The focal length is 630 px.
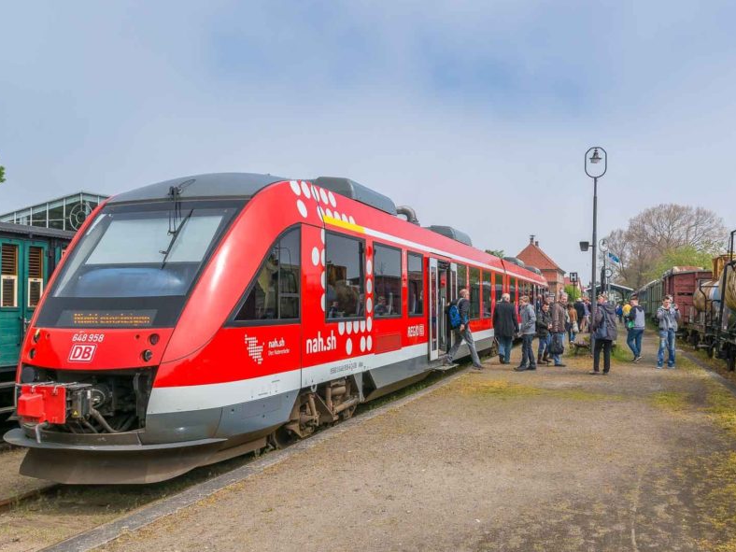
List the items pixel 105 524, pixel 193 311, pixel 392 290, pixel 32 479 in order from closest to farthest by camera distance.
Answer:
pixel 105 524, pixel 193 311, pixel 32 479, pixel 392 290

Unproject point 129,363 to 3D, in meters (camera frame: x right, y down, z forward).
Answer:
(-1.98, 0.73, 5.42)

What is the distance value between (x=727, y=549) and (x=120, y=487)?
5136 mm

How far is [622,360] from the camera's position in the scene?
15986mm

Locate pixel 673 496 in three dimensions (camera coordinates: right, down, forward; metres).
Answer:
(2.45, 1.77, 4.92)

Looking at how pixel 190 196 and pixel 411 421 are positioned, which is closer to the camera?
pixel 190 196

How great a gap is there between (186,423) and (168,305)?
1022mm

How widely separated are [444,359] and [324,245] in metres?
5.85

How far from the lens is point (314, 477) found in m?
5.69

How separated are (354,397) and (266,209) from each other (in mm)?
3255

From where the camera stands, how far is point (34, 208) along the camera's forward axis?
1389 inches

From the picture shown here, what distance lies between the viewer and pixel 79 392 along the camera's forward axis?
528cm

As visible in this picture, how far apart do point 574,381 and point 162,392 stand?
864 centimetres

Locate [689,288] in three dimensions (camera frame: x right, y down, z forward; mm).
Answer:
(12215, 461, 23297)

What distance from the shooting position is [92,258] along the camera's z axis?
251 inches

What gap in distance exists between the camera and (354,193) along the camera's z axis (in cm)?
910

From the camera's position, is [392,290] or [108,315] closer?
[108,315]

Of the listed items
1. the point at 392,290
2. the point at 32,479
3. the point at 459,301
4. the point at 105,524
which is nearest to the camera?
the point at 105,524

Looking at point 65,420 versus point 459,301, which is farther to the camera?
point 459,301

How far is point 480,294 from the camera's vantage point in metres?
15.9

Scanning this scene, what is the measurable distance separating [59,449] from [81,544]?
4.41ft

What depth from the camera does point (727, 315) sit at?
1446cm

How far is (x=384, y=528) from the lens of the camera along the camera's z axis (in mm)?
4467
